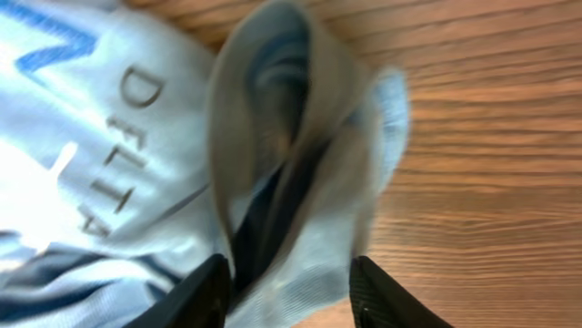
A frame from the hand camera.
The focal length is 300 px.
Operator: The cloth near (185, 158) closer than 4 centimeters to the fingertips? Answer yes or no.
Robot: no
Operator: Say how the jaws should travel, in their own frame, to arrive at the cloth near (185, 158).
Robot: left 3.9 centimeters, then up 2.7 centimeters, then forward 3.0 centimeters
